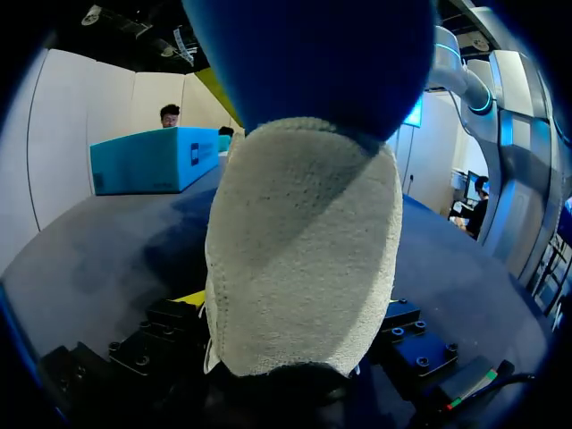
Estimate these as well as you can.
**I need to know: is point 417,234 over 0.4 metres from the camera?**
nope

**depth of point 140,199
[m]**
0.312 metres

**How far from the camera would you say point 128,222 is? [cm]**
22.4 centimetres

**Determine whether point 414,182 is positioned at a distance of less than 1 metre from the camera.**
nope

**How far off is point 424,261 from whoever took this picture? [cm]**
19.8 centimetres

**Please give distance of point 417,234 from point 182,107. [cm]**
299.8 centimetres

